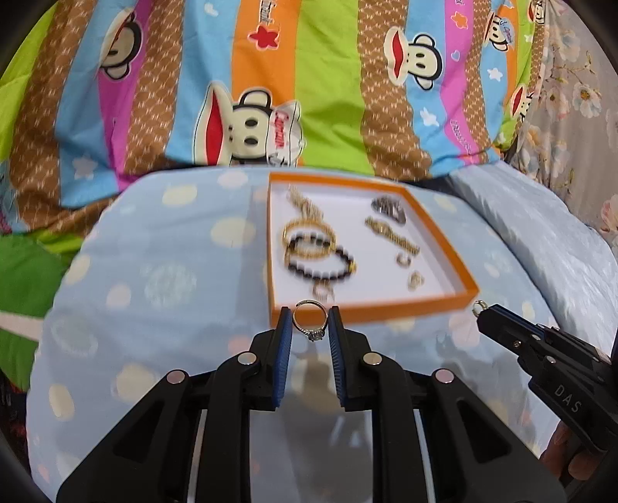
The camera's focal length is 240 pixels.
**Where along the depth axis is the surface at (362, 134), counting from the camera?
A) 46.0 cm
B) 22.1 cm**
A

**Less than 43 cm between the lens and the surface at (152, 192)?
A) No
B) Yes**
B

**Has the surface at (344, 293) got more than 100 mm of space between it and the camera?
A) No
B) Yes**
B

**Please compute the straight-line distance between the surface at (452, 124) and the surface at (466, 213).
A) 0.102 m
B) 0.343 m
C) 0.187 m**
B

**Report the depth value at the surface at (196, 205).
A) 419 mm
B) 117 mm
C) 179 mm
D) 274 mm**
D

